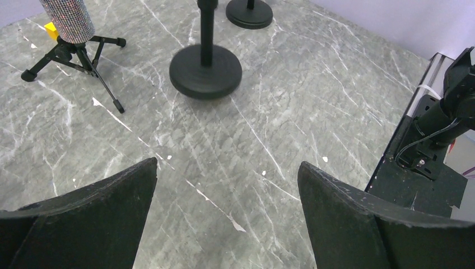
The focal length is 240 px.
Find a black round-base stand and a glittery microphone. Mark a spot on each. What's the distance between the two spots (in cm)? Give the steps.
Black round-base stand: at (250, 13), depth ≈ 56.7 cm
Glittery microphone: at (66, 11), depth ≈ 25.4 cm
Difference across the image ≈ 26.3 cm
Depth difference = 56.7 - 25.4 = 31.3 cm
Distance = √(difference across the image² + depth difference²) = √(26.3² + 31.3²) = 40.9 cm
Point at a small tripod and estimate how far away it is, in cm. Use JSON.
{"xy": [60, 54], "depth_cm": 34.9}
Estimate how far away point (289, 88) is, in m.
0.467
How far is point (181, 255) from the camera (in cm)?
29.0
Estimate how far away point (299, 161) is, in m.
0.381
